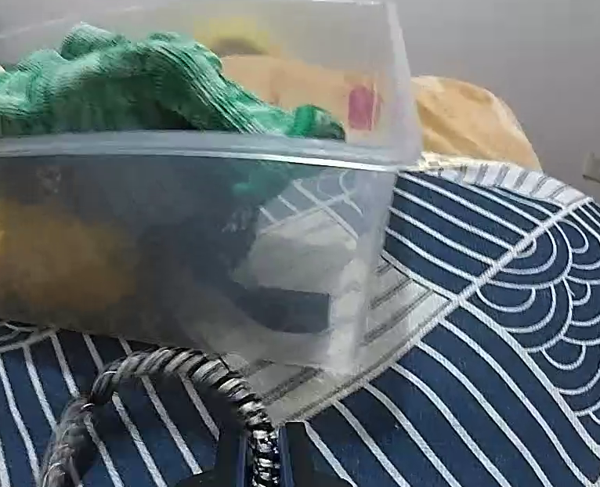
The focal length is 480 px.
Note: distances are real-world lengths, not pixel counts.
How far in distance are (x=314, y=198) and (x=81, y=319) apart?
3.20 inches

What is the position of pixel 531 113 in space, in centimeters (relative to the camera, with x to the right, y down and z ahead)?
(75.6, -44.9, 142.5)

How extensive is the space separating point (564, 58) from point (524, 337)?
5.067 feet

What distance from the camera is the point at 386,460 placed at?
0.338ft

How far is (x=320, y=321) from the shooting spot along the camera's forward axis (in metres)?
0.114

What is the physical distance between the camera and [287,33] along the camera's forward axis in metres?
0.214

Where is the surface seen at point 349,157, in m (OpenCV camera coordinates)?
(0.009, -0.015, 0.083)

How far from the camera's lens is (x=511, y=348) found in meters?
0.123

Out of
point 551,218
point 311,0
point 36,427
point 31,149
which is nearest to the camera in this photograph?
point 31,149

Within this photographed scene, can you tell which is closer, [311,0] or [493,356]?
[493,356]

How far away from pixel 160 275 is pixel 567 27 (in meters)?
1.589

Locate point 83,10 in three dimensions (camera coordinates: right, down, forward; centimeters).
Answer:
(-67.4, -79.3, 134.5)

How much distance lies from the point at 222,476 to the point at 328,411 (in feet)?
0.121

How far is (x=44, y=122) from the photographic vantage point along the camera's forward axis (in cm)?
9.5

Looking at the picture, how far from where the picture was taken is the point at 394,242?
6.41 inches

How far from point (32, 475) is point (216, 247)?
0.250 ft

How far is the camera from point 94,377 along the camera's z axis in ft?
0.399

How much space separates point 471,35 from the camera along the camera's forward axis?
1315mm

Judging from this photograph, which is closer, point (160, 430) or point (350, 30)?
point (160, 430)

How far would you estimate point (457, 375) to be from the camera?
118 millimetres

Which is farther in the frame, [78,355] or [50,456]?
[78,355]

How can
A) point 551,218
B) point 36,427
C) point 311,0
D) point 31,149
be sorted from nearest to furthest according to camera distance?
point 31,149, point 36,427, point 551,218, point 311,0
